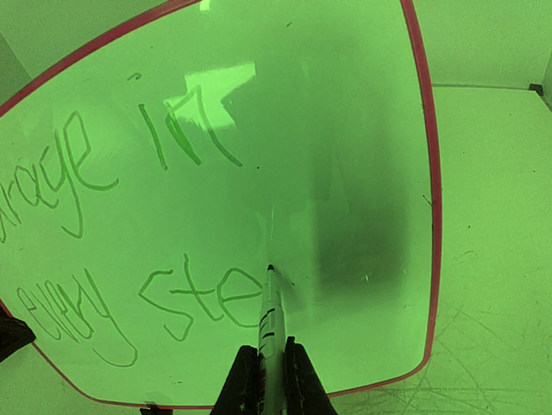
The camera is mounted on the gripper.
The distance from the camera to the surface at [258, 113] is 0.124 m.
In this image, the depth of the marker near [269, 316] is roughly 0.110 m.
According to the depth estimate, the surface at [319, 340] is 0.178 m from the camera.
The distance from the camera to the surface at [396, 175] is 0.132 m.
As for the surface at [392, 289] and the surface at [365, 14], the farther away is the surface at [392, 289].
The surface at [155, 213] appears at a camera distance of 0.144 m.
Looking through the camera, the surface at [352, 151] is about 0.127 m away.
